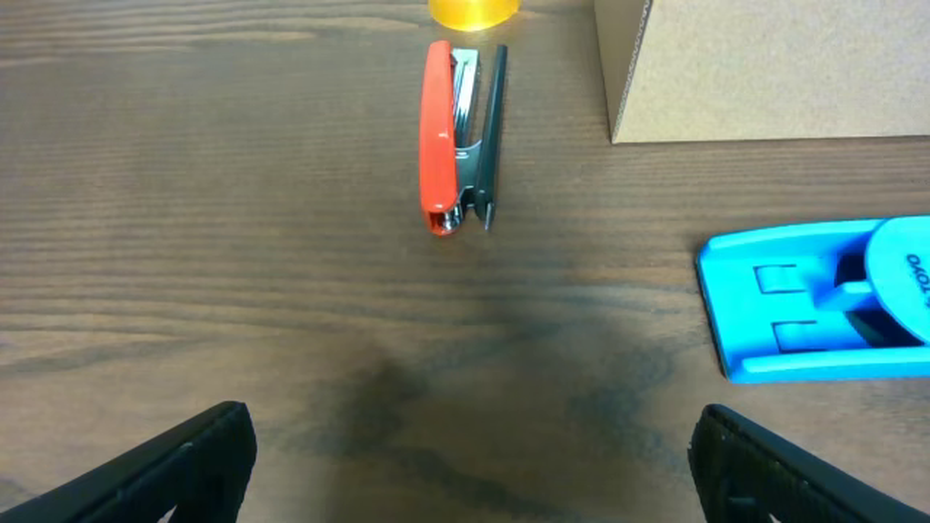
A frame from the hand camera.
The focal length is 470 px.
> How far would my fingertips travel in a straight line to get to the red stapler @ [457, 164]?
12.9 centimeters.
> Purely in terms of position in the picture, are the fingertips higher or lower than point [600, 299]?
Lower.
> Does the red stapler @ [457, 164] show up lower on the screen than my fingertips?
No.
